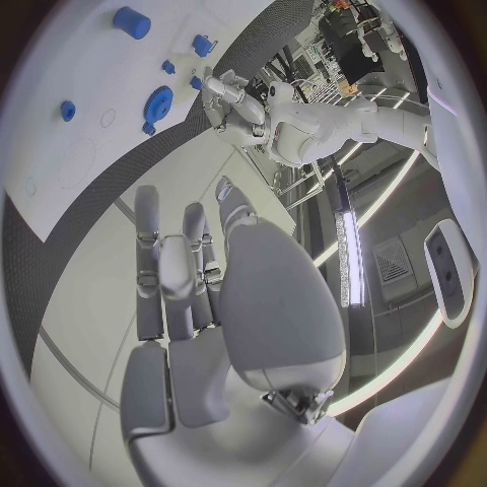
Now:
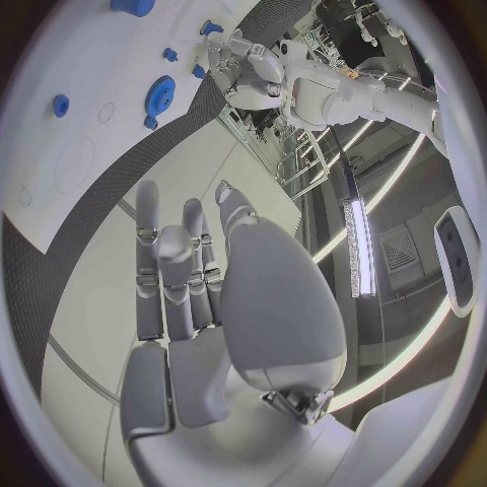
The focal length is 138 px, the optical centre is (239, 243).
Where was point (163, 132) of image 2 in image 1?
[161, 137]
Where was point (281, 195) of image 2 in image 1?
[277, 204]
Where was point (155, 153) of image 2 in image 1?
[153, 157]
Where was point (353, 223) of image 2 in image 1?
[344, 235]
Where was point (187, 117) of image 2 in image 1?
[184, 124]
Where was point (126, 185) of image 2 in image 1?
[123, 185]
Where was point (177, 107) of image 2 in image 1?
[174, 115]
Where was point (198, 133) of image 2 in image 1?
[197, 138]
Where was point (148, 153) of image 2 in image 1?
[146, 157]
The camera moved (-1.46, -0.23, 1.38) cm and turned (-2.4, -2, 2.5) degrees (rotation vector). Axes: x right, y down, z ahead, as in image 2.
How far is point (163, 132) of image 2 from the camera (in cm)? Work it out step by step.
In image 1: (161, 137)
Lens distortion: too large to triangulate
Estimated depth: about 28.1 cm
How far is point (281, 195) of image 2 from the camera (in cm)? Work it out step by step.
In image 1: (277, 204)
Lens distortion: too large to triangulate
Estimated depth: about 161.5 cm
